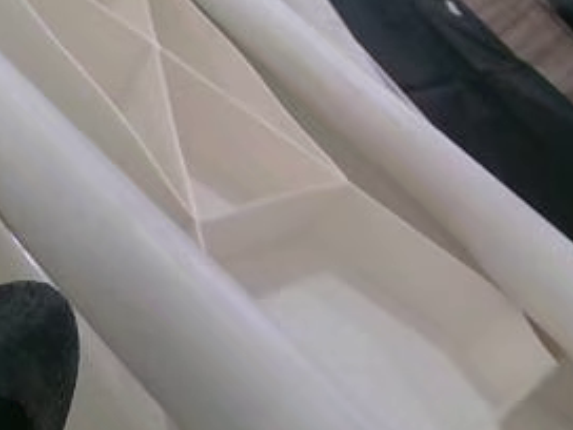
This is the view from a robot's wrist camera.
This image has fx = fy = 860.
Query: Camera-to-point x=137, y=24 range? Roughly is fine.
Result: 351 mm
Query: From the camera, how far is point x=264, y=74? Roughly is fine.
Result: 405 mm
Query: Give me the range from the camera to point x=232, y=300. Roughly is fine.
Result: 194 mm
